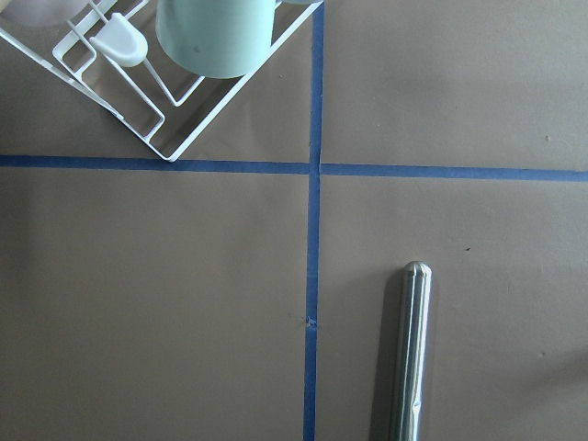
Along the viewing direction, how far away is point (564, 135)?
A: 111.4 centimeters
B: 77.4 centimeters
C: 53.9 centimeters
D: 37.4 centimeters
D
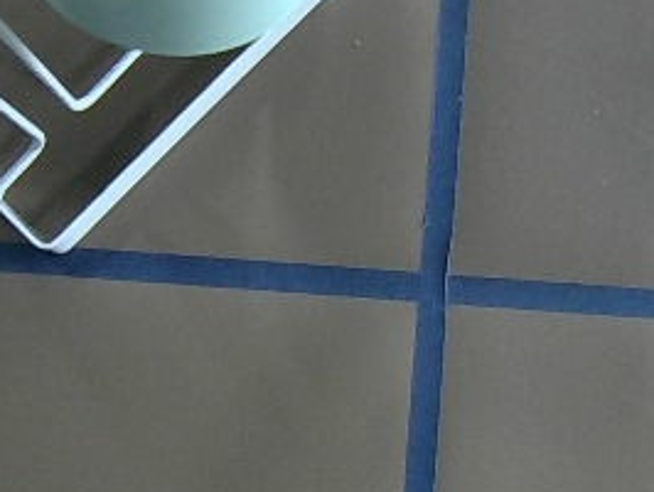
Along the viewing direction, how far away is point (266, 353)?
A: 37.7 centimeters
B: 53.2 centimeters
A
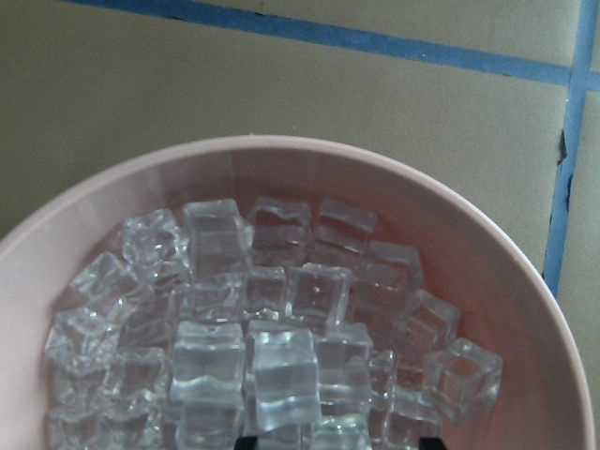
Along the viewing direction, how far away is point (521, 262)?
A: 12.9 centimeters
B: 4.3 centimeters
C: 22.5 centimeters
D: 7.4 centimeters
A
